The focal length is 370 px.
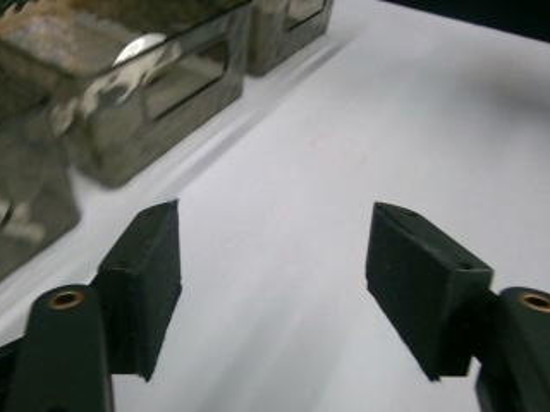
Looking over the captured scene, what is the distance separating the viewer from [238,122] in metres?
0.285

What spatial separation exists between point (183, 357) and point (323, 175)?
14.9cm

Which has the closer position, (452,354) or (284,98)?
(452,354)

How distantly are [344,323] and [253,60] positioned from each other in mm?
236

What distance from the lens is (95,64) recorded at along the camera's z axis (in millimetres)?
318

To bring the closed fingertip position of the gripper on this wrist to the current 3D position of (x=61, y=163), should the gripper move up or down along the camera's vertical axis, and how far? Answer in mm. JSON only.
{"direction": "up", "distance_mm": 28}

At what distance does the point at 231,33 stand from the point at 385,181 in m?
0.146

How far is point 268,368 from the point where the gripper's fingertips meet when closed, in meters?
0.083

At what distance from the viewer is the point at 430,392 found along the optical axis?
0.170 meters

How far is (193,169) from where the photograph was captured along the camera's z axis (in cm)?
24.4

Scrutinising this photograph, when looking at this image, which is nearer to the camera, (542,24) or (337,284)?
(337,284)

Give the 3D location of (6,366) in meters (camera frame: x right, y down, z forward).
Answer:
(-0.045, 0.027, 0.058)

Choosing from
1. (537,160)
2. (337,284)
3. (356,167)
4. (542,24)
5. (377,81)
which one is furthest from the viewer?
(542,24)

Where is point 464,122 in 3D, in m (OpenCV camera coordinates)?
(0.158, -0.070, 0.326)

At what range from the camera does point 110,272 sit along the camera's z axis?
6.8 centimetres

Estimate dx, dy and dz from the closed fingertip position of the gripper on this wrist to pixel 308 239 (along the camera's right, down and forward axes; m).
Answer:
(0.019, 0.012, 0.104)

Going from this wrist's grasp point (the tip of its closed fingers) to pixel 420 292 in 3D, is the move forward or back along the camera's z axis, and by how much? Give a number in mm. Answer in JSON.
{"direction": "back", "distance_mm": 34}

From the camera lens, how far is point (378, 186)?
0.846 ft

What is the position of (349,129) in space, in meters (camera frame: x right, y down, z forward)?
(0.058, -0.060, 0.297)

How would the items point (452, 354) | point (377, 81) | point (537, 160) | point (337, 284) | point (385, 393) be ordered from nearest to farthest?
point (452, 354) < point (385, 393) < point (337, 284) < point (537, 160) < point (377, 81)

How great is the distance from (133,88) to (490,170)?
25.3cm

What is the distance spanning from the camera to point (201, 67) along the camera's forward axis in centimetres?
32.2

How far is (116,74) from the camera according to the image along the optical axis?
0.585ft

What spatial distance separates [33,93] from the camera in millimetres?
154

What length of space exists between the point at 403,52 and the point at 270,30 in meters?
0.166

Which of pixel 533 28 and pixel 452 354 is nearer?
pixel 452 354

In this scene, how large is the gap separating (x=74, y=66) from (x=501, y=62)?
0.428 meters
